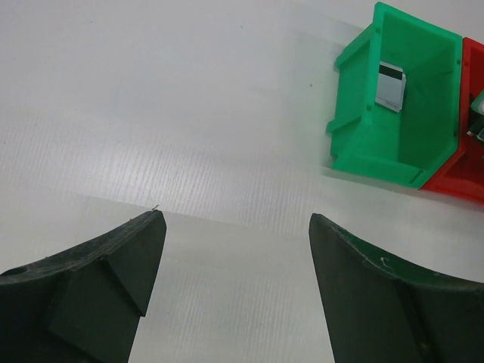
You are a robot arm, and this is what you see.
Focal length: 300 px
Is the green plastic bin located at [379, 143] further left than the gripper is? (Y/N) N
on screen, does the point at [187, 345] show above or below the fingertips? below
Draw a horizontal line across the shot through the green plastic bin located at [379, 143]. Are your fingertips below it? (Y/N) Y
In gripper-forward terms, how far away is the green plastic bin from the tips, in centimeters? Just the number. 20.1
